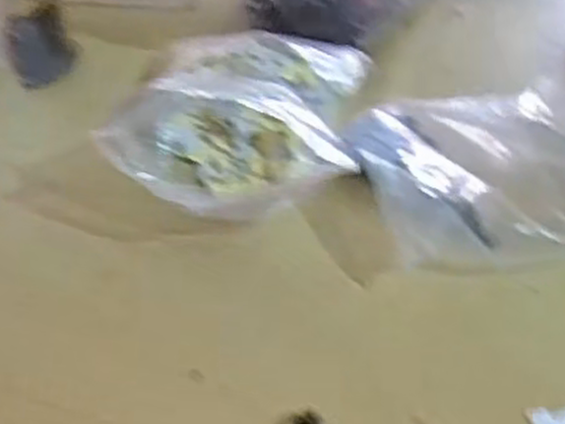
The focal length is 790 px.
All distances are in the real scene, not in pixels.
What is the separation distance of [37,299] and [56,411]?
0.242 feet

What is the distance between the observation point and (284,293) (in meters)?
0.433

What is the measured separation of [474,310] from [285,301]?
0.101 metres

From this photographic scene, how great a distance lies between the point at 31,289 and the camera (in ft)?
1.427

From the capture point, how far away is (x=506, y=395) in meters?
0.386

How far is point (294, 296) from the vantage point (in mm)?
432

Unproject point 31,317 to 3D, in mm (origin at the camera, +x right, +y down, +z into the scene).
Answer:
(-136, 57, 422)

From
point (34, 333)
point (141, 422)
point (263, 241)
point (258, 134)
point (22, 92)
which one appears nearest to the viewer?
point (141, 422)

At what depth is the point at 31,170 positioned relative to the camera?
0.504m

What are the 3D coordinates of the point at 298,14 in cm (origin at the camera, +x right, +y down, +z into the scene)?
(1.1, -13.3, 53.5)

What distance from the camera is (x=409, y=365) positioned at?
0.400m

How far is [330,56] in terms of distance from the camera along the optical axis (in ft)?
1.710

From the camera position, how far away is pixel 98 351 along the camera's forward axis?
40.4 cm

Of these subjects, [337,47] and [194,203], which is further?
[337,47]

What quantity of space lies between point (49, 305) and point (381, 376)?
0.182 meters

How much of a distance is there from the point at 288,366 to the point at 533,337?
0.129m

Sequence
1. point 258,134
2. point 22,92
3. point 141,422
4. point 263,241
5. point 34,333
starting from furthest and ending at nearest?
point 22,92 > point 258,134 > point 263,241 > point 34,333 > point 141,422

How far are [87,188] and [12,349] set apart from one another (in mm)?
122

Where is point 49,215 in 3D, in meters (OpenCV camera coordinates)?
(-0.141, 0.002, 0.475)

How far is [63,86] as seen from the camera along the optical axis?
0.555 m

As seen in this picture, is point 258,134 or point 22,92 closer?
point 258,134

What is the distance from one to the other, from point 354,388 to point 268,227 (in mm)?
114

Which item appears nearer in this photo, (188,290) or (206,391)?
(206,391)
